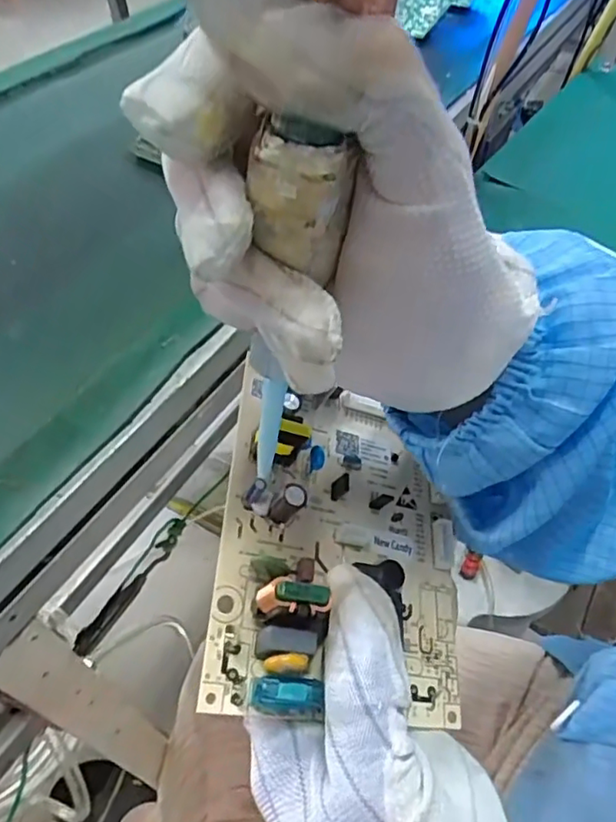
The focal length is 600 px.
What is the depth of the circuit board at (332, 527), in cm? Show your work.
Endpoints: (245, 368), (242, 716)
Physical span ≈ 13.5 cm
Span in the image = √((245 - 242)² + (716 - 368)²) = 348 px
Depth = focal length × physical span / span in the image = 600 × 13.5 / 348 = 23.3 cm
